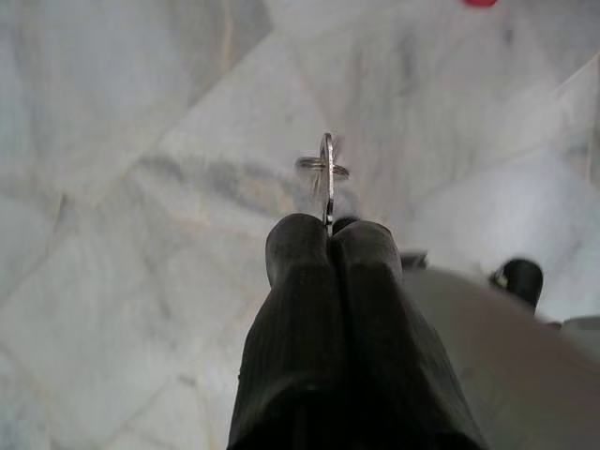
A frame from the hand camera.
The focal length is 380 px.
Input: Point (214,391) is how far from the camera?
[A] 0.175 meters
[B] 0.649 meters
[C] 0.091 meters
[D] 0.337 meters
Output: B
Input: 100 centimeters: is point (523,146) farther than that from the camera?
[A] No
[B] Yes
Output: A
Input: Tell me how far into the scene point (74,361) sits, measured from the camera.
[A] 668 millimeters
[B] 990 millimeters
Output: A
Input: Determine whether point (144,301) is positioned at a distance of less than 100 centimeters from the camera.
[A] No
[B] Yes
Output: B
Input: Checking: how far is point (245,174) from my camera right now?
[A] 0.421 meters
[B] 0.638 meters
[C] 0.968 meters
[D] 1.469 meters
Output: B
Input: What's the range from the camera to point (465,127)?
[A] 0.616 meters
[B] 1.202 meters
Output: A
